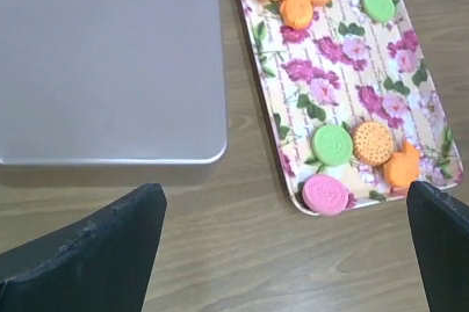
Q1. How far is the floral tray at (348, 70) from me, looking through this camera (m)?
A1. 0.517 m

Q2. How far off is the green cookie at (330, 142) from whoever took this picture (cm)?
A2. 46.8 cm

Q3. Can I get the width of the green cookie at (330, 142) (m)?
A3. 0.043 m

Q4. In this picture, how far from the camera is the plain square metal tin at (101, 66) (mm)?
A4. 352 mm

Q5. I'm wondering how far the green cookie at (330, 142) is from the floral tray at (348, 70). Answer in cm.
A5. 9.9 cm

